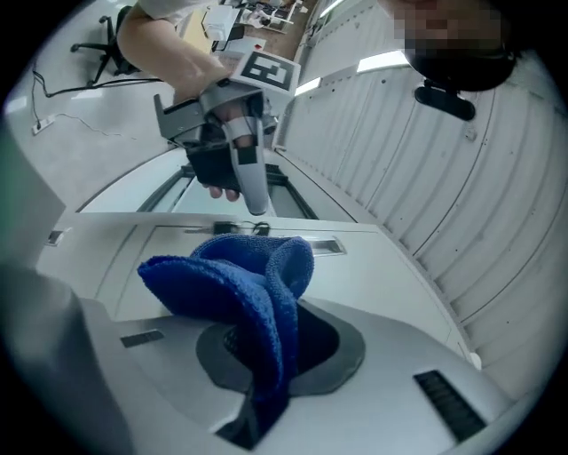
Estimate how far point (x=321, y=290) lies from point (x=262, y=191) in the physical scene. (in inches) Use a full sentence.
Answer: Measured in 3D, the distance from point (x=262, y=191) to point (x=321, y=290) is 4.9 inches.
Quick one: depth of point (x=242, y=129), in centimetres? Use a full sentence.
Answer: The estimated depth of point (x=242, y=129) from the camera is 11.1 centimetres.
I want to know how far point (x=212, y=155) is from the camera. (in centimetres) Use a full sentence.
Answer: Looking through the camera, point (x=212, y=155) is about 14.2 centimetres away.
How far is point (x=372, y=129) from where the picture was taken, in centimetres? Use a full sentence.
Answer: Point (x=372, y=129) appears at a camera distance of 125.3 centimetres.
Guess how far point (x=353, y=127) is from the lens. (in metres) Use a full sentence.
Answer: The depth of point (x=353, y=127) is 1.516 metres.
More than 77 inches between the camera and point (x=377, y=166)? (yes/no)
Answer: no
